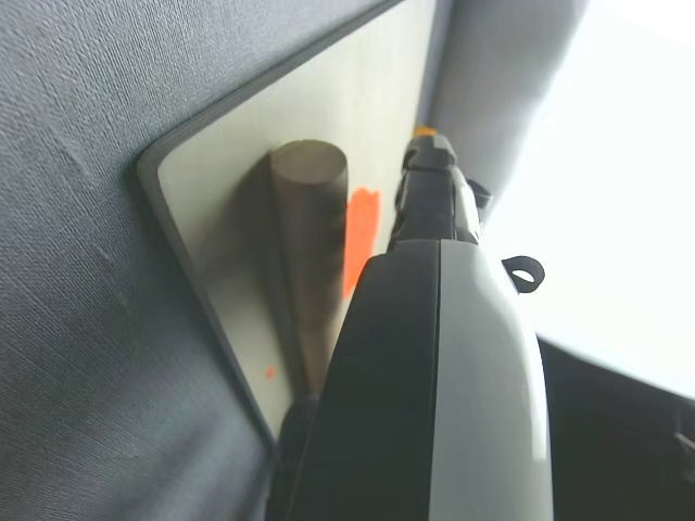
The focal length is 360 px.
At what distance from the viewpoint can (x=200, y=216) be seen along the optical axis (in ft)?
0.33

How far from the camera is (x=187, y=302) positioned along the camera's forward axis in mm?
115

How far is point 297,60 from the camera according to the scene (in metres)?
0.12

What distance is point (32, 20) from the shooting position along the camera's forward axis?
5.6 cm

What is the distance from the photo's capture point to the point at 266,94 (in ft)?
0.36

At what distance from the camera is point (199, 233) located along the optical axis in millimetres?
101

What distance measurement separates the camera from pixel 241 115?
0.336ft
